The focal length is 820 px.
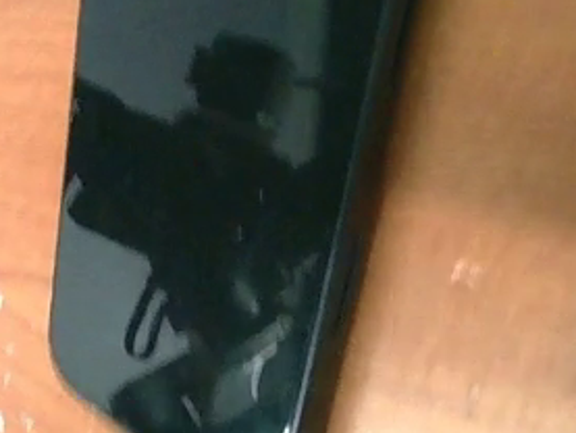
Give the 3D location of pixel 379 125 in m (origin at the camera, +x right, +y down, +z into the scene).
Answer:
(0.013, -0.013, 0.122)

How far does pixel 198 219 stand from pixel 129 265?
2.2 centimetres

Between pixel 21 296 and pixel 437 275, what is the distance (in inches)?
4.49

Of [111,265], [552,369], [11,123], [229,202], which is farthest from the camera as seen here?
[11,123]

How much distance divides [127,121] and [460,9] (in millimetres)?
66

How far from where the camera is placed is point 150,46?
0.481ft

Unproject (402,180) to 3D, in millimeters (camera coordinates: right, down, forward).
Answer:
(17, -5, 126)

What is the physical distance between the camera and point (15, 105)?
19.0 cm

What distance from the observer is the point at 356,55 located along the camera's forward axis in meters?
0.119

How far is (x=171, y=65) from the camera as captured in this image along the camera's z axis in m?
0.144

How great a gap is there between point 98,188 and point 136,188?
1.1 centimetres

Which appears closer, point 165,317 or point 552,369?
point 552,369

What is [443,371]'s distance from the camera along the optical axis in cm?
12.4

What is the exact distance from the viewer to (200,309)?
5.73 inches

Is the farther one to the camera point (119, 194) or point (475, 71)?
point (119, 194)

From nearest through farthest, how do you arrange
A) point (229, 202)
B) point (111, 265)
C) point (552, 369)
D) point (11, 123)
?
point (552, 369)
point (229, 202)
point (111, 265)
point (11, 123)

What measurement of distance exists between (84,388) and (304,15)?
9.3 cm

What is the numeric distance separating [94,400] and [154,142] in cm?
5.9

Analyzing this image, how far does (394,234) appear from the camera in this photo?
128 mm

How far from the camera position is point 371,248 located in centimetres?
13.0

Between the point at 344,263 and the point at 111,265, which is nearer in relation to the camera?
the point at 344,263

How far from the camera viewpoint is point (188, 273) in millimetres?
147

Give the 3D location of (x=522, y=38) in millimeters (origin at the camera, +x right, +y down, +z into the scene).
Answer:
(31, -24, 112)
